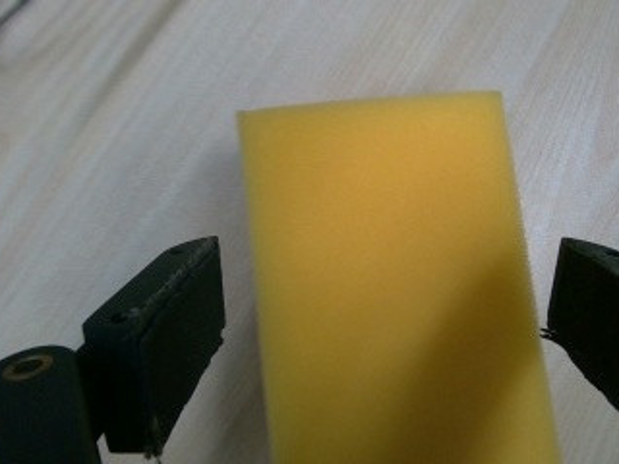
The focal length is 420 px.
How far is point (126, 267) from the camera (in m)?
0.126
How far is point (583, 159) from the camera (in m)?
0.148
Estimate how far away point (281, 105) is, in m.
0.137
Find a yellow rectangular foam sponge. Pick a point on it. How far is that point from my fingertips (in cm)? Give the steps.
Where the fingertips would meet: at (388, 256), depth ≈ 11.2 cm
Yellow rectangular foam sponge: at (389, 281), depth ≈ 10.1 cm
Forward = object depth - fingertip depth = 10.1 - 11.2 = -1.1 cm
Right of the fingertips ≈ -0.1 cm
Down from the fingertips ≈ 0.5 cm
Straight-line distance = √(forward² + right² + down²) = √((-1.1)² + (-0.1)² + 0.5²) = 1.2 cm
